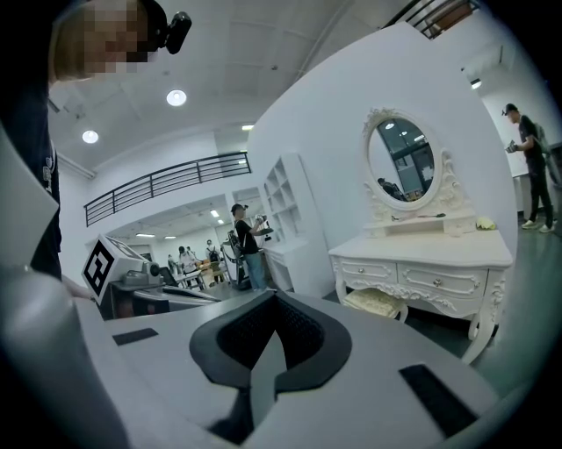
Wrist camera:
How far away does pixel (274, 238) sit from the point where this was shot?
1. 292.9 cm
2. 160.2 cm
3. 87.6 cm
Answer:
1.
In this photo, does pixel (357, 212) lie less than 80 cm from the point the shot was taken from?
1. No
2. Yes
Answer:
1.
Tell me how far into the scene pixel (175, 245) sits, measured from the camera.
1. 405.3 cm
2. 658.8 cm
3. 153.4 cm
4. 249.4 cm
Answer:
1.
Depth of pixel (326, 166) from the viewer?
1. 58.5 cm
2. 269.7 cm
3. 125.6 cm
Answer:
3.
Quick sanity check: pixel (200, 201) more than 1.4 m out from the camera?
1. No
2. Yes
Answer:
2.
